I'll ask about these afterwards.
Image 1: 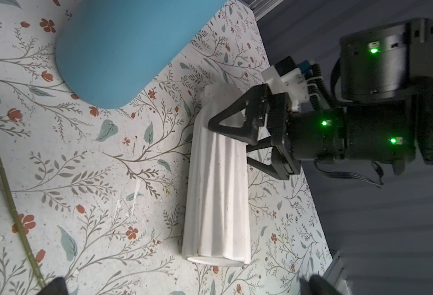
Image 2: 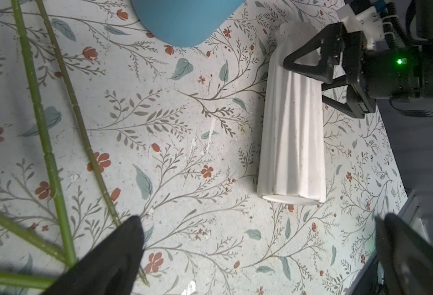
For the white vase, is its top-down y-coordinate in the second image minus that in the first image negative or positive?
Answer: negative
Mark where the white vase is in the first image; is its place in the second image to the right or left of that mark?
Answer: right
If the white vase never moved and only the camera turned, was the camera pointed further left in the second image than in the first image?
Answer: yes
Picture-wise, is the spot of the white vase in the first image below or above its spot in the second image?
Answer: below
